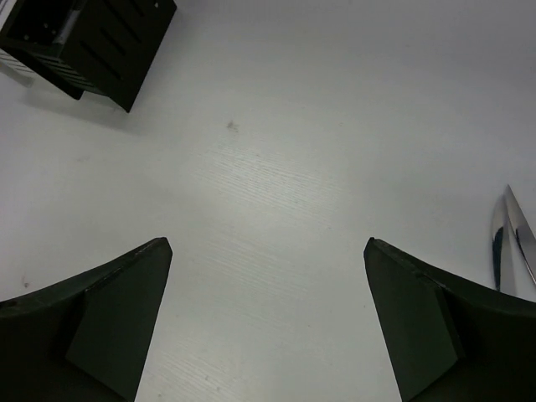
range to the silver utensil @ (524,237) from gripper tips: 31.5 cm
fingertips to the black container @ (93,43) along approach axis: 31.8 cm
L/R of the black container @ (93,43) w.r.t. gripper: left
